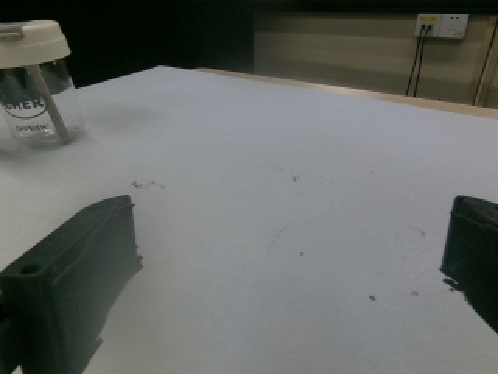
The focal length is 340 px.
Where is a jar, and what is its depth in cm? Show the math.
Position in the image: (25, 81)
Endpoints: (12, 22), (33, 145)
Size in the image = √((33 − 12)² + (145 − 22)²) = 125 px
True size ≈ 11.7 cm
Distance from the camera = focal length × true size ÷ size in the image = 340 × 11.7 ÷ 125 = 31.8 cm
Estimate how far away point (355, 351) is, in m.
0.150
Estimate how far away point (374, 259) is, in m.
0.197
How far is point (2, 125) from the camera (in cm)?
42.4
